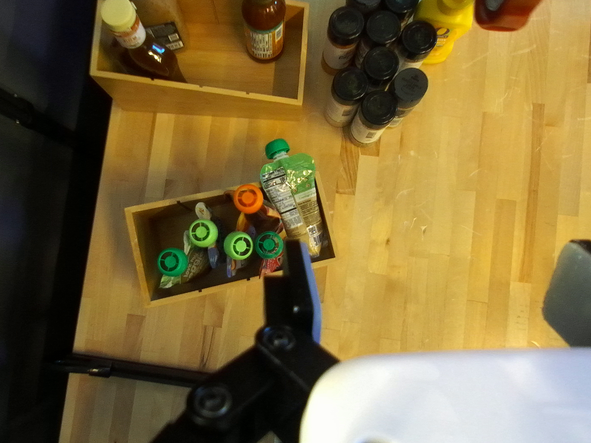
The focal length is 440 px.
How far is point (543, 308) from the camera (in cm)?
15.4
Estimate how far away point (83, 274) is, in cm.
71.7
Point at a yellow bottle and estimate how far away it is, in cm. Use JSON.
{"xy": [447, 25], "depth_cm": 55.4}
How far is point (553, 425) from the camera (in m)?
0.068
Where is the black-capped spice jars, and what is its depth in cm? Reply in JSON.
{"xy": [381, 67], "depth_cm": 55.1}
